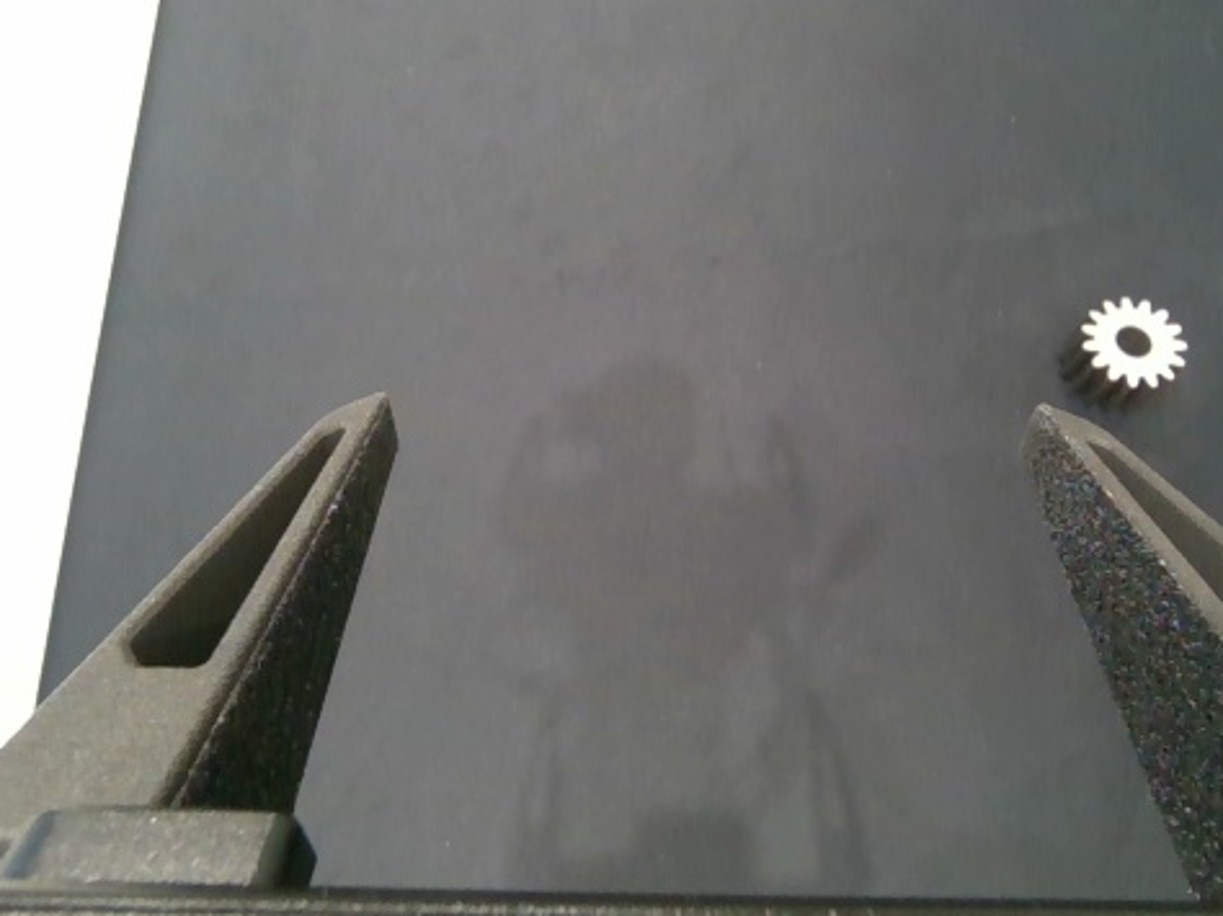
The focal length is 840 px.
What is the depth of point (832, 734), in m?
0.326
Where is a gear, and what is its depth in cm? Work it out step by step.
Pixel: (1123, 352)
Endpoints: (1091, 399), (1157, 310)
Size in the image = √((1157 - 1091)² + (399 - 310)²) = 111 px
Actual size ≈ 4.6 cm
Distance from the camera = focal length · actual size / size in the image = 840 · 4.6 / 111 = 34.8 cm
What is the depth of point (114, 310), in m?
0.404
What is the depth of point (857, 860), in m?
0.310
